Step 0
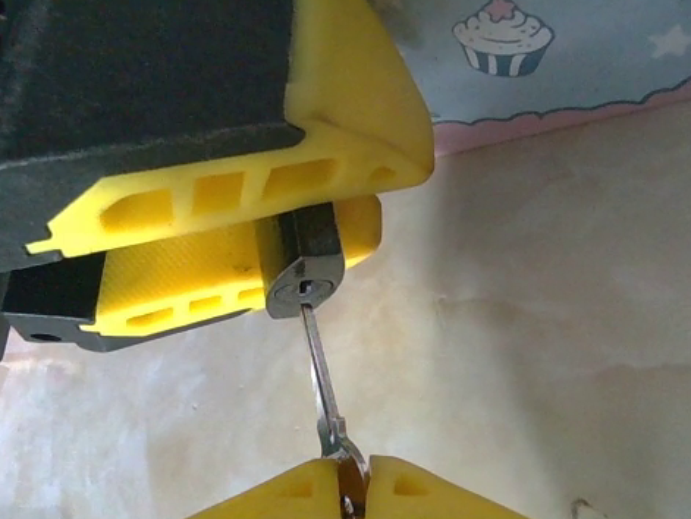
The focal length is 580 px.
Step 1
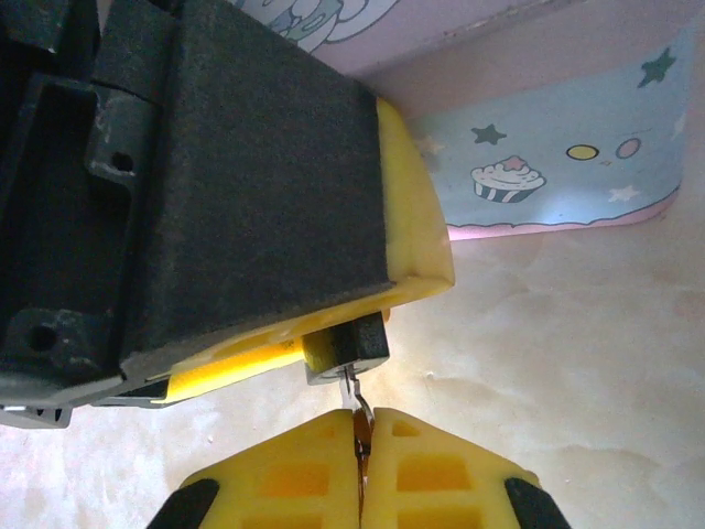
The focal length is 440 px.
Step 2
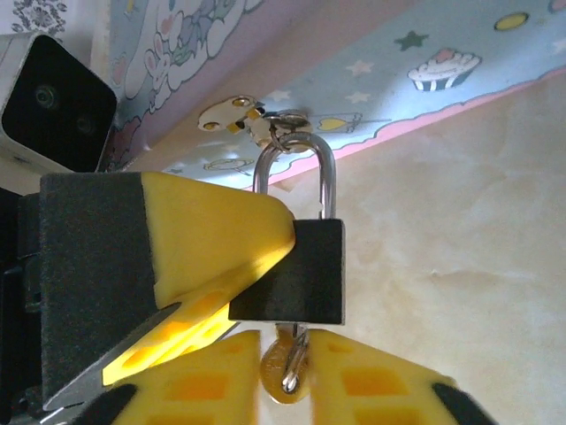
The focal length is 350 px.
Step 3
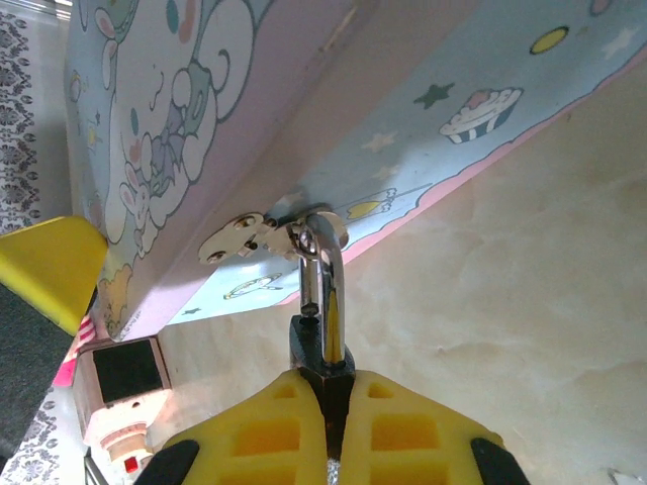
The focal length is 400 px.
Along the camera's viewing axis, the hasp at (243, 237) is nine centimetres out.
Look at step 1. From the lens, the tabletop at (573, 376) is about eleven centimetres away.
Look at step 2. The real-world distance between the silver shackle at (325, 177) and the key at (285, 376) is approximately six centimetres.
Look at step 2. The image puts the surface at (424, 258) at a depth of twelve centimetres.
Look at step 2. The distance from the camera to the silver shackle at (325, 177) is ten centimetres.
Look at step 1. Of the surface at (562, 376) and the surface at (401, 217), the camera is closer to the surface at (401, 217).
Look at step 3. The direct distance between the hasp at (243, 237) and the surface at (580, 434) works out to ten centimetres.
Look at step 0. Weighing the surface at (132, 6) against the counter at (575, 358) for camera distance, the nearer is the surface at (132, 6).
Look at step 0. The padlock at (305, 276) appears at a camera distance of eleven centimetres.
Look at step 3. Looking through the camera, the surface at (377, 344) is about fifteen centimetres away.
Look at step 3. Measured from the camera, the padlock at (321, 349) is nine centimetres away.
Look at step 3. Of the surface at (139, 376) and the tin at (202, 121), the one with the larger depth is the surface at (139, 376).
